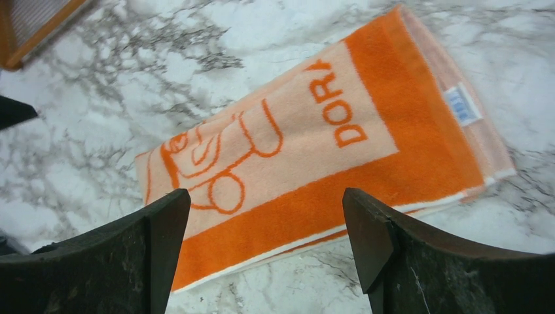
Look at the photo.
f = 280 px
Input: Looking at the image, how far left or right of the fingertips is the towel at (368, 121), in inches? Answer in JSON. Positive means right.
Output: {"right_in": 3.5}
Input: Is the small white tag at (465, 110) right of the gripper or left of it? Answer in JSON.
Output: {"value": "right"}
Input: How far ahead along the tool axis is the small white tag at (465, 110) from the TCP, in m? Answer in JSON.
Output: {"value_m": 0.095}
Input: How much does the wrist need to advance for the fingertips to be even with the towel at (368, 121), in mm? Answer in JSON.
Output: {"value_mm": 106}
